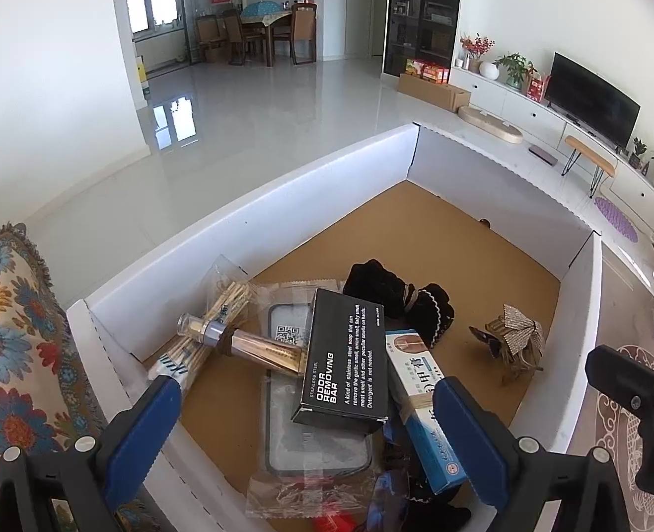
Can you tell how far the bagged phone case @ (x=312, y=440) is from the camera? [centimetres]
It's 19 cm away.
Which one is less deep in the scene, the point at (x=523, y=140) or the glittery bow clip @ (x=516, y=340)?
The glittery bow clip @ (x=516, y=340), by the look of it.
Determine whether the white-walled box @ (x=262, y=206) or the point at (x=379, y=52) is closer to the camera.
Going with the white-walled box @ (x=262, y=206).
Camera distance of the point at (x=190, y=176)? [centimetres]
Somewhere near 156 cm.
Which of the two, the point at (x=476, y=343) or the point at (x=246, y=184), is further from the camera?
The point at (x=246, y=184) is the farther one.
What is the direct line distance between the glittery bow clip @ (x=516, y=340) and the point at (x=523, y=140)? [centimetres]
I get 285 cm.
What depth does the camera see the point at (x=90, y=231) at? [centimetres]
It's roughly 123 cm from the lens.
